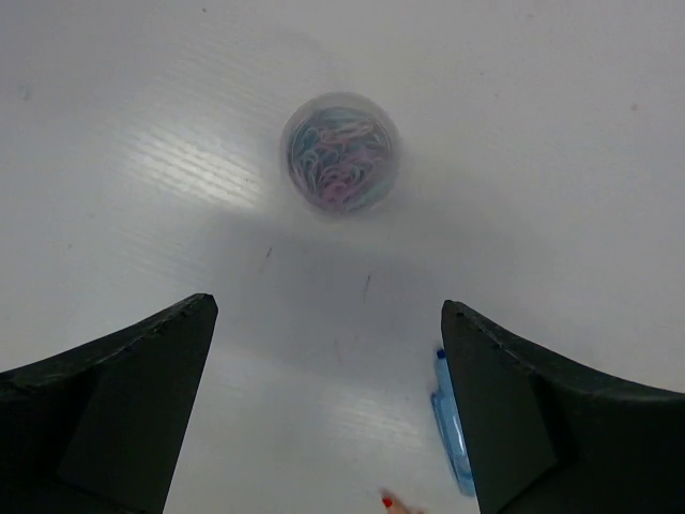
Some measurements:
In three-dimensional space, how far apart are point <248, 477> and point <390, 79>?
a: 11.6 cm b: 27.2 cm c: 17.8 cm d: 41.6 cm
b: 27.2 cm

From the camera's viewpoint, is point <550, 492> closer in than point <199, 463>?
a: Yes b: No
a: Yes

How far is point <408, 392> from where the picture was taken?
a: 43.9 cm b: 28.8 cm c: 67.0 cm d: 102.3 cm
b: 28.8 cm

